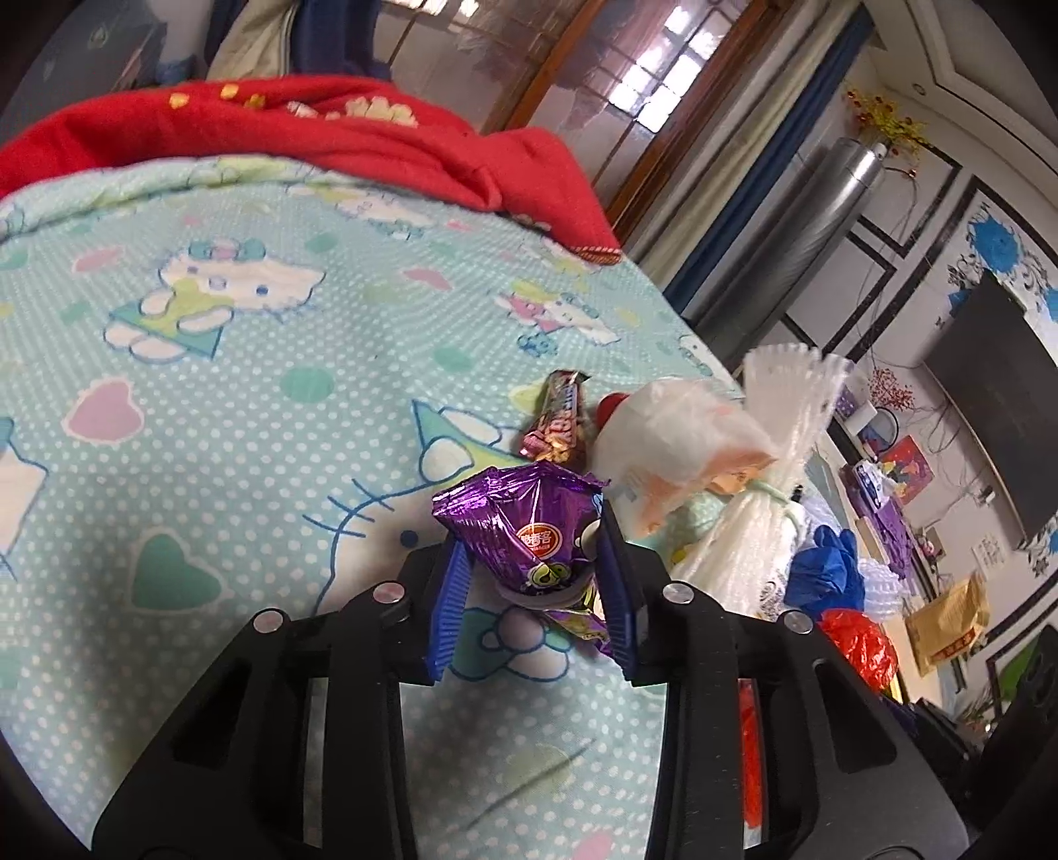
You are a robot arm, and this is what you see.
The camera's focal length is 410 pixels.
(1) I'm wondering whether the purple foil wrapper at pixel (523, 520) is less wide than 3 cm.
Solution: No.
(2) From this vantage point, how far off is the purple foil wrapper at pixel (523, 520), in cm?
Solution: 11.0 cm.
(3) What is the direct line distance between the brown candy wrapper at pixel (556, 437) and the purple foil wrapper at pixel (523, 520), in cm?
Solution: 8.3 cm.
